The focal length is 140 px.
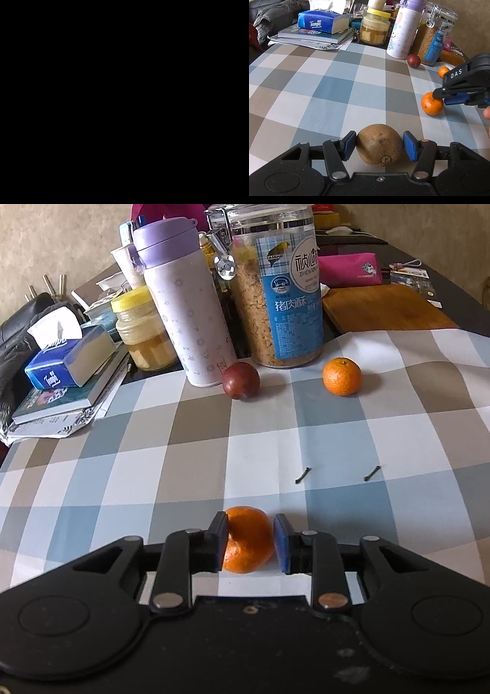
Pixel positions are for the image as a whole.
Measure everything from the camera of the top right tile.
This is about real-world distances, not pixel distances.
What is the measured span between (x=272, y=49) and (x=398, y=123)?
0.393 m

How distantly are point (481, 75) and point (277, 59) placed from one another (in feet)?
1.289

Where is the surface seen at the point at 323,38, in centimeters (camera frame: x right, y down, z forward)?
(-13.6, -17.4, 36.8)

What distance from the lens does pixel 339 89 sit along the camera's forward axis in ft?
0.816

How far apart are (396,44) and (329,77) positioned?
8.08 inches

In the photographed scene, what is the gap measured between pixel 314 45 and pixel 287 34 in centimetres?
13.6

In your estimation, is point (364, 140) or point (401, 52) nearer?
point (364, 140)

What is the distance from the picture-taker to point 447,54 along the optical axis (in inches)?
19.21

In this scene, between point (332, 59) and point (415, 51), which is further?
point (415, 51)

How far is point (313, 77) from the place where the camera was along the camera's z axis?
258 mm

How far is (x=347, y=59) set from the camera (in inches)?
12.92

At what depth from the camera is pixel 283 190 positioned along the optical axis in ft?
0.140

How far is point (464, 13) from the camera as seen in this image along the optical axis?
106.8 cm

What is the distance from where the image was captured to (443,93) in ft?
0.607

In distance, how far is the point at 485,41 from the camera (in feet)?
3.952

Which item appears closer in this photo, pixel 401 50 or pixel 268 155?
pixel 268 155

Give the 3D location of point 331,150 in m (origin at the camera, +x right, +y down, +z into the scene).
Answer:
(-0.026, 0.034, 0.084)
